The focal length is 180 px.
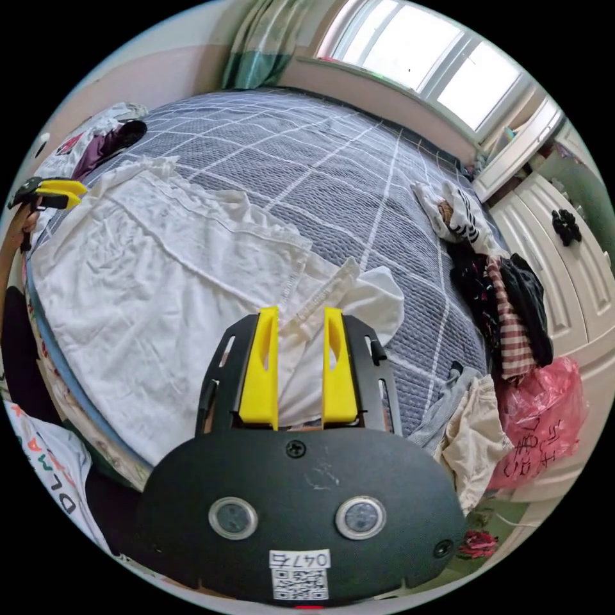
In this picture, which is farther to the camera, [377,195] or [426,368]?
[377,195]

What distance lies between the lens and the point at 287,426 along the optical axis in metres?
0.184

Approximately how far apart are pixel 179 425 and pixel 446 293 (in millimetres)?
511

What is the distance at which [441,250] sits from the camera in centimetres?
39.2

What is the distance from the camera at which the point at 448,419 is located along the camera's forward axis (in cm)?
20.7

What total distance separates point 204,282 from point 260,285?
0.245ft

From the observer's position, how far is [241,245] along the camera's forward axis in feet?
0.794

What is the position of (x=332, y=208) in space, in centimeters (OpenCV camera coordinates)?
(4.6, -20.3, 32.3)

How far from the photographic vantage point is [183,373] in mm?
167

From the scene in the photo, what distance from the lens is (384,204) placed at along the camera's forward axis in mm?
376

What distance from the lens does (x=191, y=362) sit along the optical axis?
0.174 m

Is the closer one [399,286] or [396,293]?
[396,293]

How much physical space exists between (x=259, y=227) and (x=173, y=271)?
146mm

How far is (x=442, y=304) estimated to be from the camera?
0.304 metres

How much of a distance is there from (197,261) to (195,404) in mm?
183

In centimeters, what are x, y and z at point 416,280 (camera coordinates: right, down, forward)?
(20.4, -5.7, 30.8)

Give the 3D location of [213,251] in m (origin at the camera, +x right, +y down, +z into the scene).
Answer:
(-0.137, -0.084, 0.227)

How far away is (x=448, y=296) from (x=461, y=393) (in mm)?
204

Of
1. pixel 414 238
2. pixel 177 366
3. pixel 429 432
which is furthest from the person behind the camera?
pixel 414 238

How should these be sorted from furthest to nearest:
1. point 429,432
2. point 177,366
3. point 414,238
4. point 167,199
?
point 414,238, point 167,199, point 429,432, point 177,366

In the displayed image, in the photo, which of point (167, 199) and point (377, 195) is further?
point (377, 195)

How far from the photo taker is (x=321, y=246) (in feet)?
0.910

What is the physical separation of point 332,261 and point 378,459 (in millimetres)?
263
